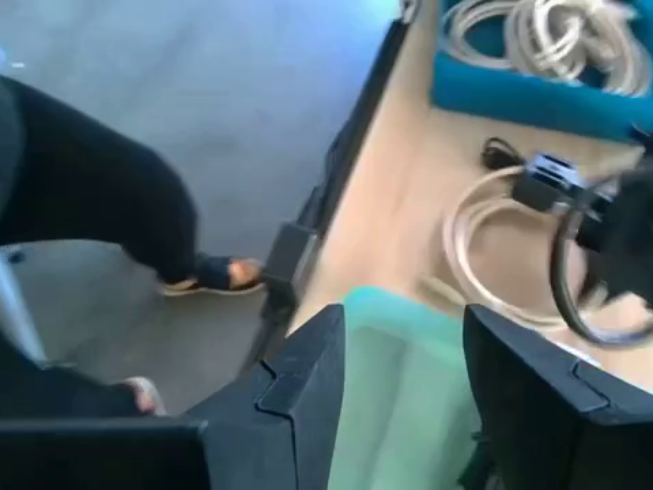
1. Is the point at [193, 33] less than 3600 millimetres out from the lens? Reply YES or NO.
YES
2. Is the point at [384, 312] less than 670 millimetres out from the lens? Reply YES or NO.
YES
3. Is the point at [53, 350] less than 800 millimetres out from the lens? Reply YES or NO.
NO
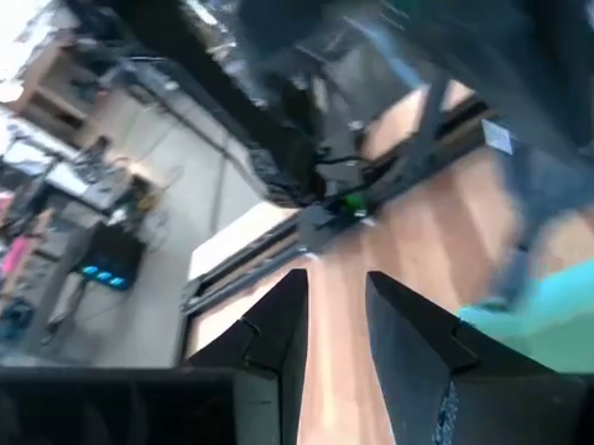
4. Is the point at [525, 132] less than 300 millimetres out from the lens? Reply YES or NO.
YES
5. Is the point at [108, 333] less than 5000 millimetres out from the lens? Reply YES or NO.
YES
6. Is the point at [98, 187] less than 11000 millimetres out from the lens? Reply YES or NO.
YES
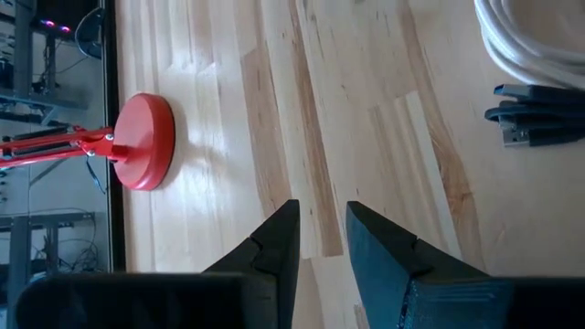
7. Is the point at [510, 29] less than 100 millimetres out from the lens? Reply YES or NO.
NO
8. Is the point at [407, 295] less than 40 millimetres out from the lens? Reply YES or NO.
NO
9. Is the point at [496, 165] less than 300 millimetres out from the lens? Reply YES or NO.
YES
